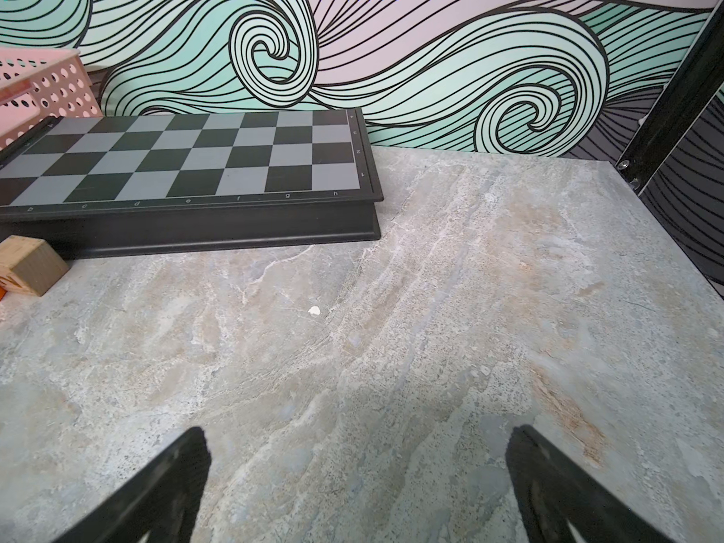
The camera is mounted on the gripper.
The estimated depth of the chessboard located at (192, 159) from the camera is 27.8 centimeters.
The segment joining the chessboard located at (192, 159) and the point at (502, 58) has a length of 36.2 centimeters.
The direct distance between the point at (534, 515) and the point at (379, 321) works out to 14.0 centimeters.
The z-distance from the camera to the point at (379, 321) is 22.1 centimeters.
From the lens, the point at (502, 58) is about 36.4 centimeters away.
